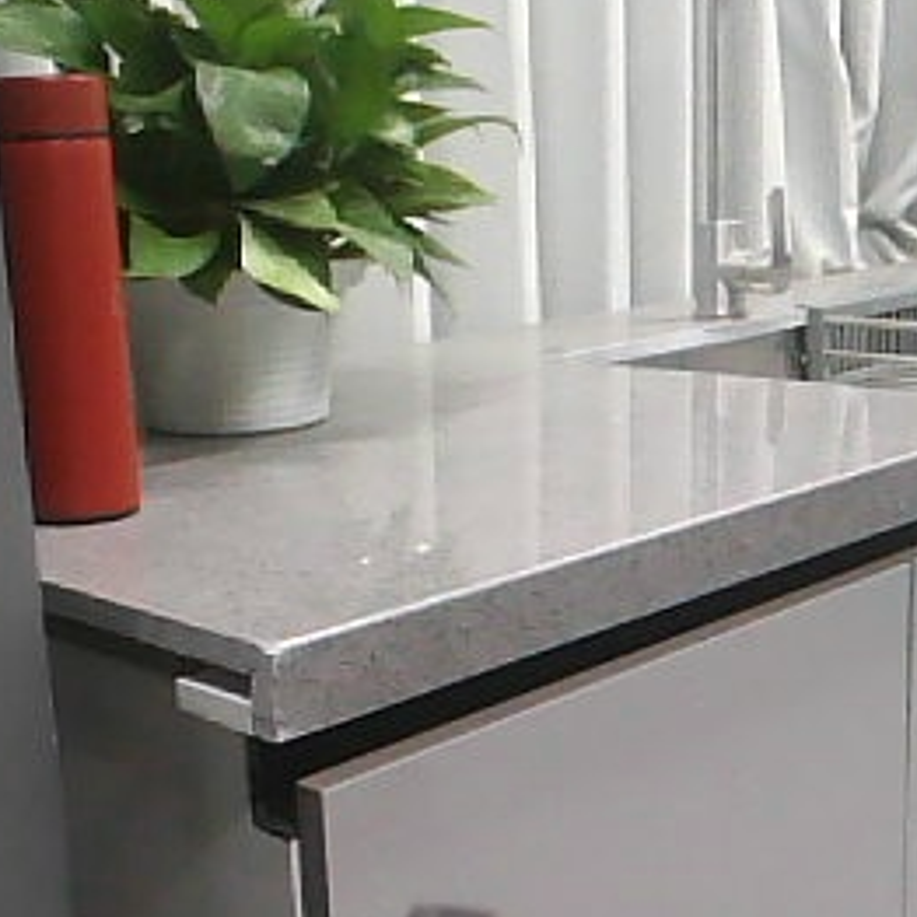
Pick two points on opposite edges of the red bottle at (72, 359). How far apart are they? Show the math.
Actual span ≈ 24.0 cm
Opposite edges: (46, 74), (87, 521)
Apparent span = √((87 - 46)² + (521 - 74)²) = 449 px
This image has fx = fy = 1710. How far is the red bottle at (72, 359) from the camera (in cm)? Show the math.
Depth = focal length × actual span / apparent span = 1710 × 24.0 / 449 = 91.4 cm
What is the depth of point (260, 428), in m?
1.220
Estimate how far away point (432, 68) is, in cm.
121.8
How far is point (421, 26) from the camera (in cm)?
121.8
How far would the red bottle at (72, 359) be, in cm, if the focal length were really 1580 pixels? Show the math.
Depth = focal length × actual span / apparent span = 1580 × 24.0 / 449 = 84.5 cm
